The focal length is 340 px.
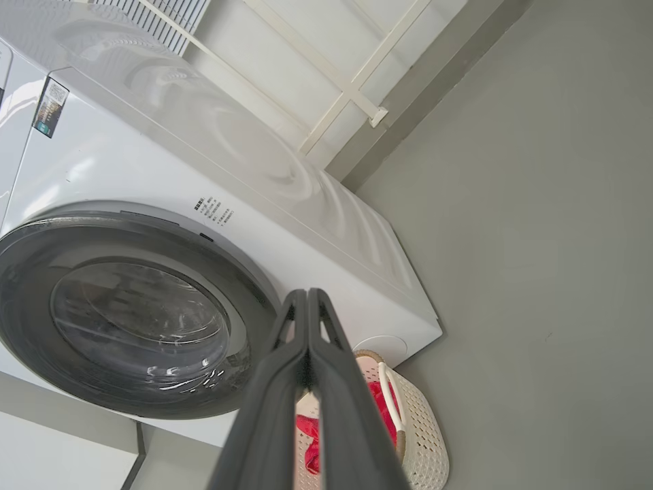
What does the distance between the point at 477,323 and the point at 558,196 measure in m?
0.25

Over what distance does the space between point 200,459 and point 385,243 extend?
1.03m

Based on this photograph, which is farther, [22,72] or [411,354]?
[411,354]

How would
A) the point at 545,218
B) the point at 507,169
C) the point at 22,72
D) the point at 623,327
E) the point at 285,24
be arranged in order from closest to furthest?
the point at 22,72 → the point at 623,327 → the point at 545,218 → the point at 507,169 → the point at 285,24

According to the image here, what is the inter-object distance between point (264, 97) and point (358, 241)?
801 millimetres

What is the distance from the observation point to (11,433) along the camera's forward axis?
1.21 metres

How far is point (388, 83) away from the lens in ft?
3.95

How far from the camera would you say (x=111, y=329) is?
0.57 meters

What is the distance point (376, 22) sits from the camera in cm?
107.8

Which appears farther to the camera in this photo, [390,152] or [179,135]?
[390,152]

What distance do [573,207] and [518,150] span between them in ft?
0.66

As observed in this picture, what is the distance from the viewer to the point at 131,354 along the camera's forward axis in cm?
60.3

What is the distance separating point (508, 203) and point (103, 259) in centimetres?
69.4

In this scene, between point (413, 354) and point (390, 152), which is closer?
point (413, 354)

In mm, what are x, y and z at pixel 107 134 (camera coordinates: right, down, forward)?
(-255, -129, 358)

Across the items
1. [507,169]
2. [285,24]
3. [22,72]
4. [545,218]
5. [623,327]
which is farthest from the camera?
[285,24]

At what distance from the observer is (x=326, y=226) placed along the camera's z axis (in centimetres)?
54.6

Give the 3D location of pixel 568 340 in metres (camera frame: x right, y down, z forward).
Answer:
(0.316, 0.126, 0.462)

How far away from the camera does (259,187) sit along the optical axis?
1.577 ft

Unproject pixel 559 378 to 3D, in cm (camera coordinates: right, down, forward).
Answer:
(29.6, 17.1, 44.8)

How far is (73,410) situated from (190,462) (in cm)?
71.5

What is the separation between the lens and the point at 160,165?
0.38 metres

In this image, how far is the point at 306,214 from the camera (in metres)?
0.52
